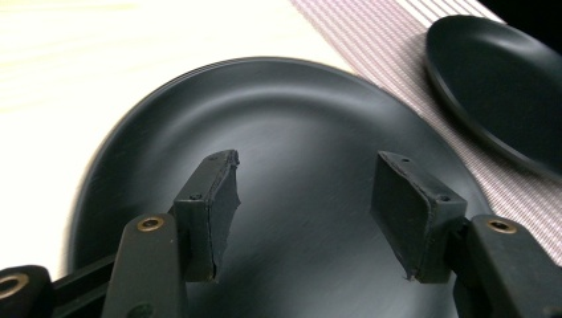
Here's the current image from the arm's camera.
What's the depth of the spot at column 371, row 233 in this frame (millimeters)? Leave out the unit.

165

Estimate the distance from the camera to the spot at column 411, row 89. Use millimeters. Leave out the unit.

271

Depth to the spot at column 203, row 179, please. Use millimeters. Leave out the unit.

82

What's the depth to the spot at column 279, row 280 (millimeters)? Leave out the unit.

143

How far apart, point to point, are the spot at column 256, row 145 and the spot at column 371, row 233 (millimeters)? Leave out the unit.

86

Between the spot at column 279, row 280 and the spot at column 80, row 199, how far is it (millimeters)? Leave out the unit.

97

Camera-wise, the spot at column 80, row 199 or the spot at column 256, row 145, which is closer?

spot at column 80, row 199

What's the distance to the spot at column 512, row 241 from the camera position (millimeters)? Leave out the unit.

61

